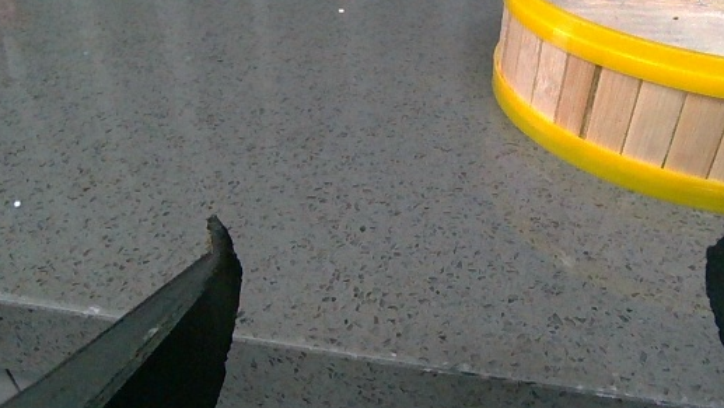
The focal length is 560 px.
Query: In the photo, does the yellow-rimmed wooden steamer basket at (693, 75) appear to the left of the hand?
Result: nope
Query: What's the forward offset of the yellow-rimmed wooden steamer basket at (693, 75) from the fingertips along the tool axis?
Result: around 120 mm
